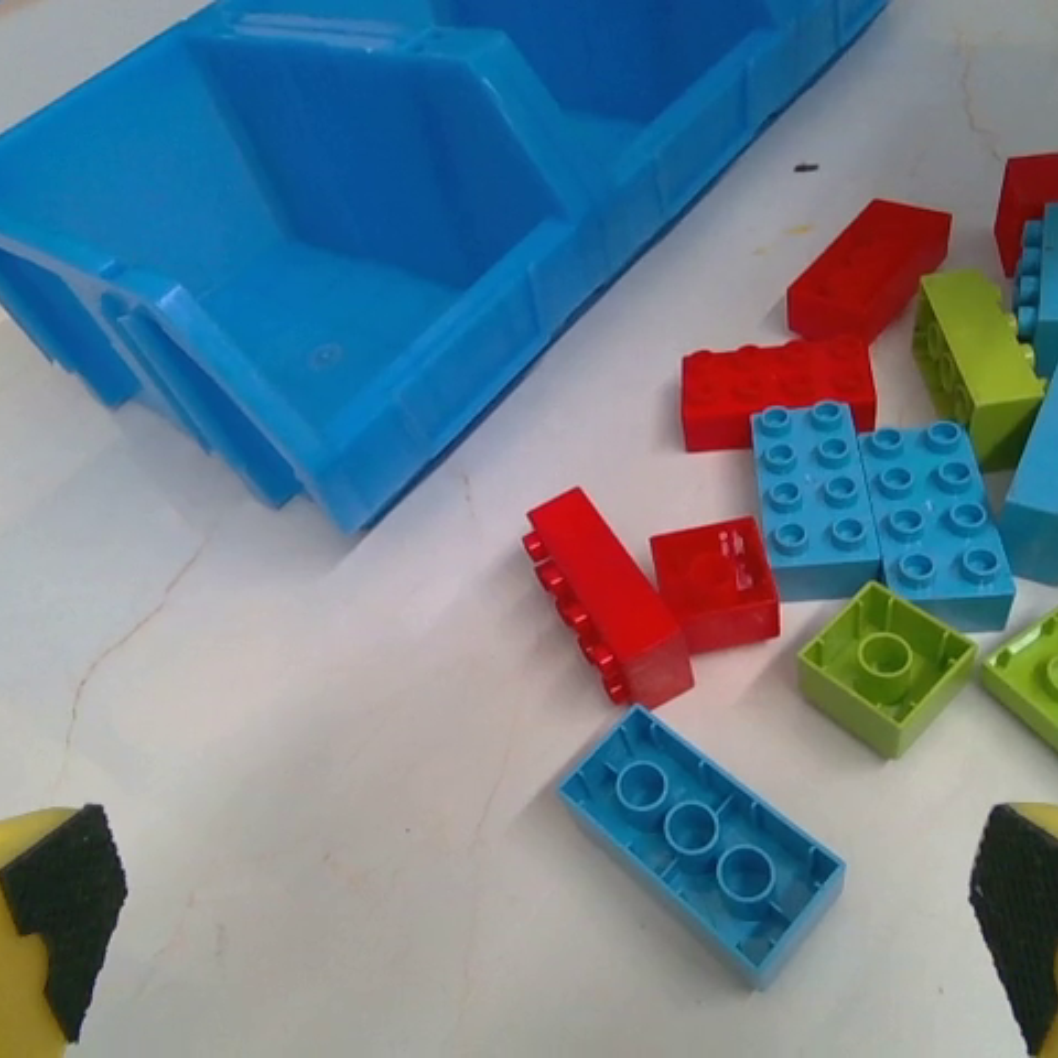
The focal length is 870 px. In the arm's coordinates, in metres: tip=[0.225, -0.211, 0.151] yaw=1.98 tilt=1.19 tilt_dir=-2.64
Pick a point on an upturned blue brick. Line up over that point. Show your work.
Upturned blue brick: at (702, 838)
Spot straight below the gripper: below the image
Gap right in the image ≈ 0.012 m
Gap up in the image ≈ 0.047 m
Image right, in the arm's axes = (cos(yaw), sin(yaw)) = (cos(1.98), sin(1.98)) = (-0.398, 0.917)
Image up, in the arm's axes = (-sin(yaw), cos(yaw)) = (-0.917, -0.398)
Move = gap right × image right + gap up × image up = 0.012 × (-0.398, 0.917) + 0.047 × (-0.917, -0.398) = (-0.048, -0.008) m
New position = tip + move = (0.225, -0.211) + (-0.048, -0.008) = (0.177, -0.219) m
Distance to move = √((-0.048)² + (-0.008)²) = 0.049 m
Lined up already (within 0.02 m)? 0.049 ≥ 0.02, so no
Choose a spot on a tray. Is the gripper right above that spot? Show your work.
Tray: at (351, 289)
Spot straight below the gripper: below the image
Gap right in the image ≈ -0.122 m
Gap up in the image ≈ 0.335 m
Image right, in the arm's axes = (cos(yaw), sin(yaw)) = (cos(1.98), sin(1.98)) = (-0.398, 0.917)
Image up, in the arm's axes = (-sin(yaw), cos(yaw)) = (-0.917, -0.398)
Move = gap right × image right + gap up × image up = -0.122 × (-0.398, 0.917) + 0.335 × (-0.917, -0.398) = (-0.259, -0.245) m
New position = tip + move = (0.225, -0.211) + (-0.259, -0.245) = (-0.034, -0.456) m
Distance to move = √((-0.259)² + (-0.245)²) = 0.357 m
Lined up (within 0.02 m)? 0.357 ≥ 0.02, so no
